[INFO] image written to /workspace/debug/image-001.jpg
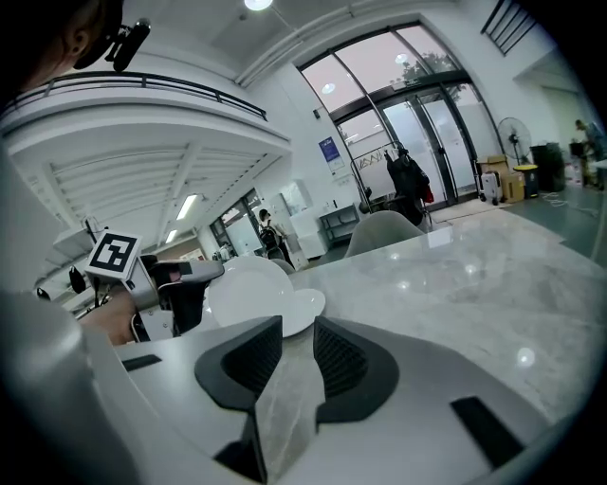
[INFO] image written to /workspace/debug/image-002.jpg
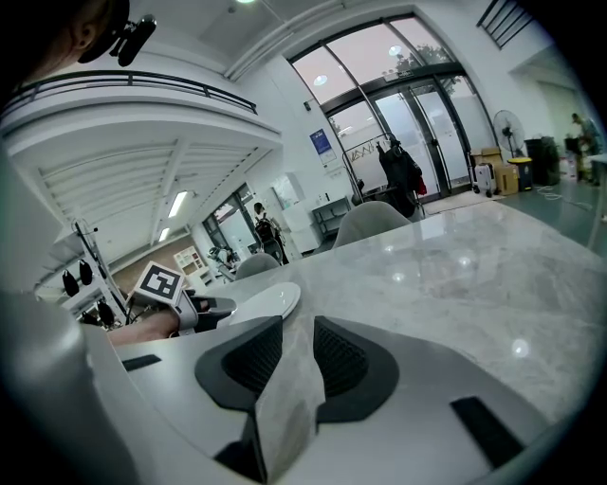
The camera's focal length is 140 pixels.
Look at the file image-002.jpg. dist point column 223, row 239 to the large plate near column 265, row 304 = 5.2 metres
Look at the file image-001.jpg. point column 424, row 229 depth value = 2.0 metres
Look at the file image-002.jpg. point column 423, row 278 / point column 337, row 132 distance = 3.4 metres
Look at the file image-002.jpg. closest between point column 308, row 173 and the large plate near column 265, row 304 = the large plate near column 265, row 304
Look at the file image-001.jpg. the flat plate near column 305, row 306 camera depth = 0.3 metres
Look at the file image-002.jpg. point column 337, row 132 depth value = 2.5 metres
